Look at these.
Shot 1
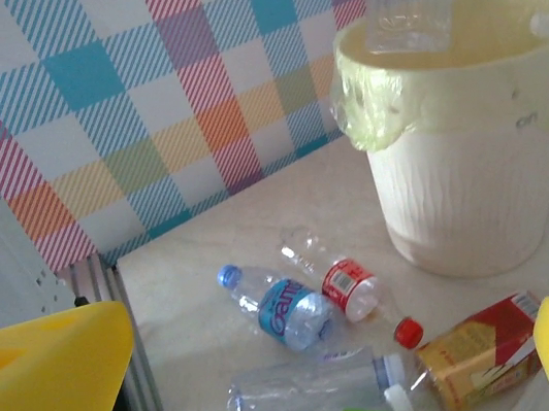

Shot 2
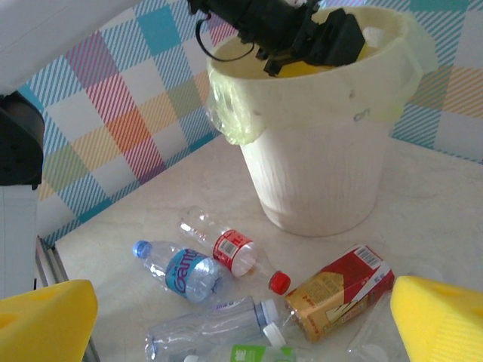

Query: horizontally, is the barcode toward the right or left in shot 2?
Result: right
